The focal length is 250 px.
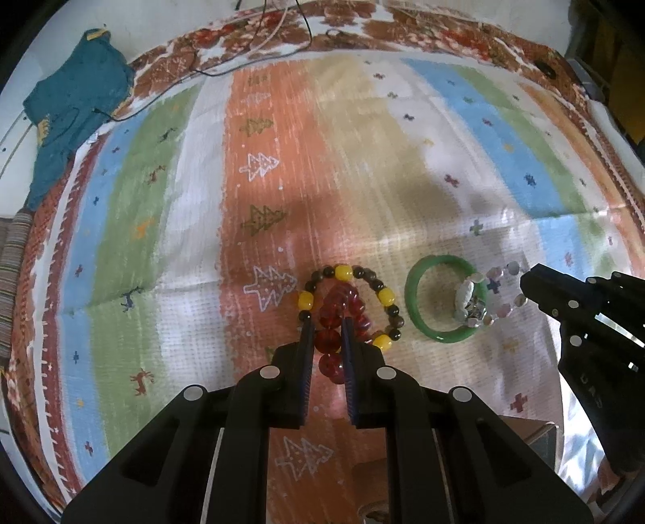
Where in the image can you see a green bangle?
(415, 318)

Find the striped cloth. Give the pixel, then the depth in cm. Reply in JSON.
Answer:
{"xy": [363, 161], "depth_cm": 23.4}

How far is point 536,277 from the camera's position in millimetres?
112

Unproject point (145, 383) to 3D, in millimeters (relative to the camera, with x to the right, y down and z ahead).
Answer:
(-159, 104, 156)

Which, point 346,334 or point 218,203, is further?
point 218,203

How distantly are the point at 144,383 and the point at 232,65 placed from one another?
0.525 meters

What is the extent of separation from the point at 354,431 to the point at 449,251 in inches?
6.49

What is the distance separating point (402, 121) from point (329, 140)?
0.321ft

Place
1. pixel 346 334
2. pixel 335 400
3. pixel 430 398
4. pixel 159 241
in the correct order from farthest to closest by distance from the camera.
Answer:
pixel 159 241 > pixel 335 400 > pixel 346 334 > pixel 430 398

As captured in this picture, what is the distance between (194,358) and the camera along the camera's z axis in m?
0.166

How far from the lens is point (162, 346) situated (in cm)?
16.8

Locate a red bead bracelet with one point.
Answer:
(336, 318)

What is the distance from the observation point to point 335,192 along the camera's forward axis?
0.725 ft

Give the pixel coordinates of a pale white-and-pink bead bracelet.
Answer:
(472, 300)

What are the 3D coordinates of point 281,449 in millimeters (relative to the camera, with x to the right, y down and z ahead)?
(-32, 131, 140)

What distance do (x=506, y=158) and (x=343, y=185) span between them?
0.229m

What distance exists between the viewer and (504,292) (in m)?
0.180

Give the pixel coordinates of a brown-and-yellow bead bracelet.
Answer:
(383, 296)

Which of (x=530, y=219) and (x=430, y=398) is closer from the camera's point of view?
(x=430, y=398)

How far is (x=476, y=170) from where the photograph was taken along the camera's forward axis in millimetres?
228

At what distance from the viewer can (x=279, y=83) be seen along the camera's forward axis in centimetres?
29.3

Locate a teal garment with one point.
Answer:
[72,108]

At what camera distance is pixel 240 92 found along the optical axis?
0.288m
